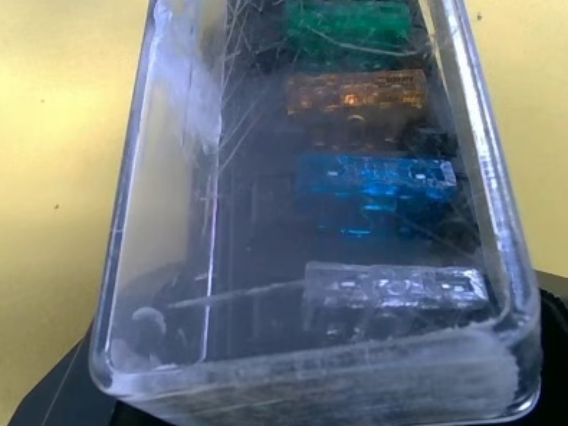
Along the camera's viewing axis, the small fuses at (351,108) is 9.5 centimetres out.
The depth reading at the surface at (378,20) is 10.5 centimetres.
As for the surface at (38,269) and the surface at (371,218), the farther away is the surface at (38,269).
